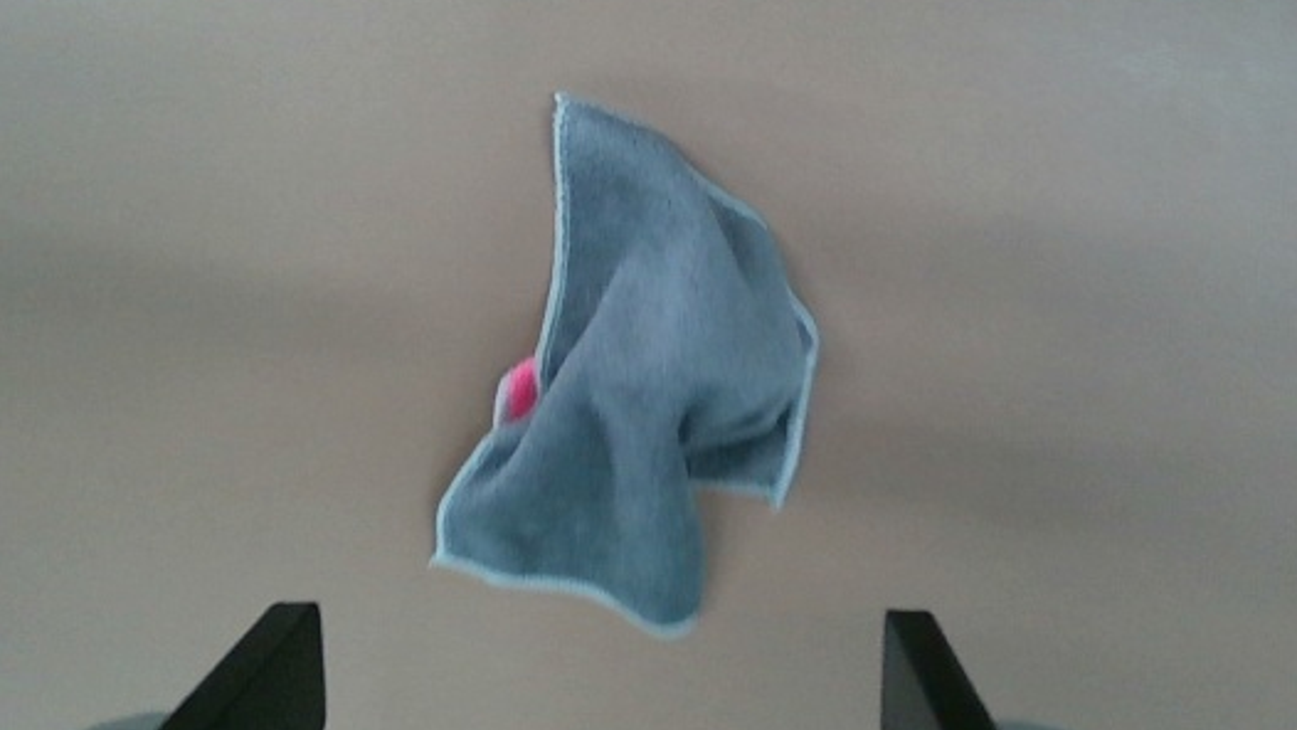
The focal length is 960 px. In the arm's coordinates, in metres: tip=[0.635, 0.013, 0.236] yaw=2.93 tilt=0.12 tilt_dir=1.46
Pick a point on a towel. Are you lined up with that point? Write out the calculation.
Towel: at (671, 366)
Spot straight below the gripper: (633, 319)
Offset right in the picture: about 0.014 m
Offset up in the picture: about -0.009 m
Picture right, in the arm's axes = (cos(yaw), sin(yaw)) = (cos(2.93), sin(2.93)) = (-0.978, 0.210)
Picture up, in the arm's axes = (-sin(yaw), cos(yaw)) = (-0.210, -0.978)
Move = offset right * picture right + offset up * picture up = 0.014 * (-0.978, 0.210) + (-0.009) * (-0.210, -0.978) = (-0.012, 0.012) m
New position = tip + move = (0.635, 0.013) + (-0.012, 0.012) = (0.623, 0.025) m
Length of the move = sqrt((-0.012)^2 + 0.012^2) = 0.017 m
Lined up (within 0.02 m)? 0.017 < 0.02, so yes
